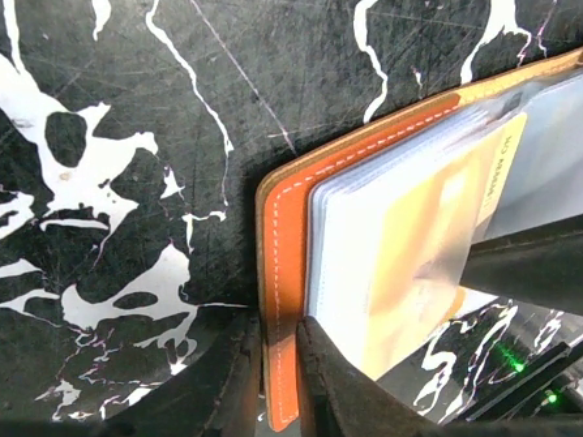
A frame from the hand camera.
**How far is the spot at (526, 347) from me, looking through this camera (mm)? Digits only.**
337

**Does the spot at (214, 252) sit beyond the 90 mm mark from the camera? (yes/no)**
Yes

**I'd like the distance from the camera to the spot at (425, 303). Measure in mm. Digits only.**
171

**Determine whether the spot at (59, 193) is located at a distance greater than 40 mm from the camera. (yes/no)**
Yes

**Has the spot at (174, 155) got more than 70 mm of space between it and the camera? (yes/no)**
Yes

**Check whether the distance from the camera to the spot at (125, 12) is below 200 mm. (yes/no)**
Yes

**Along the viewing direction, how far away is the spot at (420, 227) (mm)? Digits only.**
141

